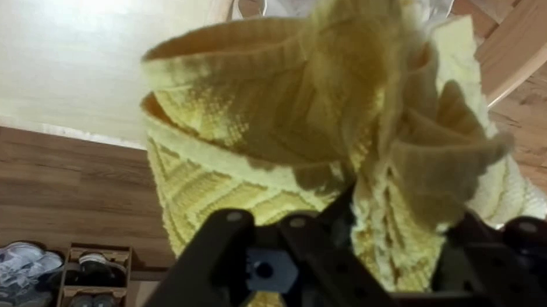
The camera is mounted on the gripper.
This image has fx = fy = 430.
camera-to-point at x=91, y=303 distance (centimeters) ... 170.9
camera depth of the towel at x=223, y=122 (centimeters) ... 16.0
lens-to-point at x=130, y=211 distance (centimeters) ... 176.2
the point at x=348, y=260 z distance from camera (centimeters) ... 9.7
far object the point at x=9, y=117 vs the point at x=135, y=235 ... point at x=135, y=235
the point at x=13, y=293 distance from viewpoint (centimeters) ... 185.9
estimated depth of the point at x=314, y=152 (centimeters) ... 15.8
